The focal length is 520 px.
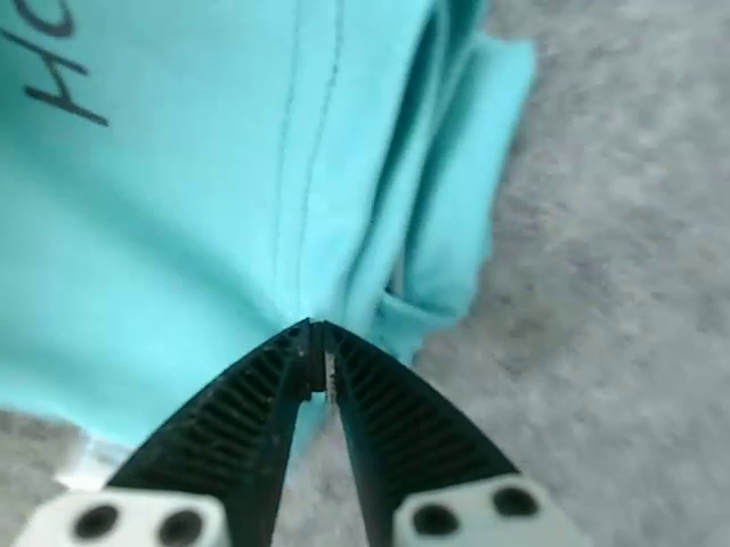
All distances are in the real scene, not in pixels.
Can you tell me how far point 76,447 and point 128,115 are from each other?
11.4 cm

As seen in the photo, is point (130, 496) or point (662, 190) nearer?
point (130, 496)

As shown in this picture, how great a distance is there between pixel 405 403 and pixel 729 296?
9.4 cm

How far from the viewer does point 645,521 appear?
171mm

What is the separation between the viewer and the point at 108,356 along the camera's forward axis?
5.72 inches

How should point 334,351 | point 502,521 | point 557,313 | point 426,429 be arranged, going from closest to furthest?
point 502,521, point 426,429, point 334,351, point 557,313

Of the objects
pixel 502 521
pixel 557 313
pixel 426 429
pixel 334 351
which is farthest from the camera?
pixel 557 313

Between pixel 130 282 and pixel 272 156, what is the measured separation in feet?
0.169

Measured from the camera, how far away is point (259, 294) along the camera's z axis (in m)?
0.134

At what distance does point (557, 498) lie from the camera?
167 millimetres

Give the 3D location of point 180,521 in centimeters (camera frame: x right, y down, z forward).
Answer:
(-2.5, 3.6, 7.4)

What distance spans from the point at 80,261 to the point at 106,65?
0.049 meters

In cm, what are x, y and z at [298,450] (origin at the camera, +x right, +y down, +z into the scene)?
(-1.9, 5.9, 16.7)

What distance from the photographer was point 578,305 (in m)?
0.136

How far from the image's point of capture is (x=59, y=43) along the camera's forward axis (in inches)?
4.41

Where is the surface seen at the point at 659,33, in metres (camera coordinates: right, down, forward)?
(0.062, -0.048, 0.107)

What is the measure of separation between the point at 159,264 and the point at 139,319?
0.059ft

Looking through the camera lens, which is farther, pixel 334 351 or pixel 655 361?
pixel 655 361

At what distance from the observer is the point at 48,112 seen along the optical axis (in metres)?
0.120

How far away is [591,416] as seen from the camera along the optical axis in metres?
0.152

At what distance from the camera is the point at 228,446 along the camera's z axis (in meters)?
0.090

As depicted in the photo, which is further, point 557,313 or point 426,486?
point 557,313
